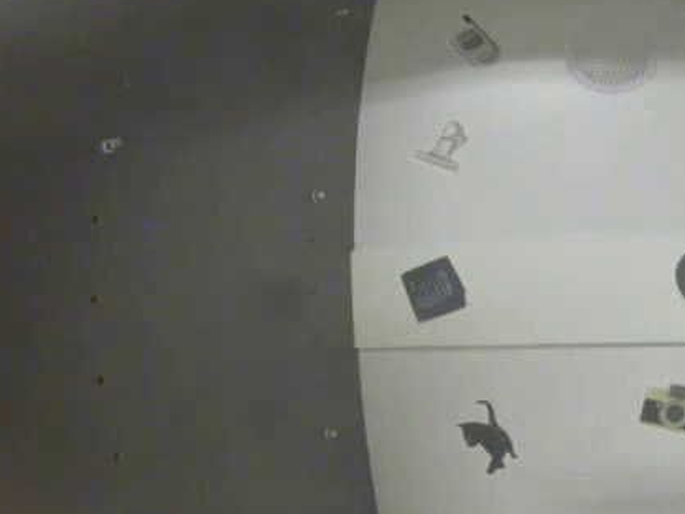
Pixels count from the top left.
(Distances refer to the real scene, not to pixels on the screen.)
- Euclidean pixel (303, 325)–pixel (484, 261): 12.4 centimetres
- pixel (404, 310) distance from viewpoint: 36.2 centimetres
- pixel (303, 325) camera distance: 32.3 centimetres
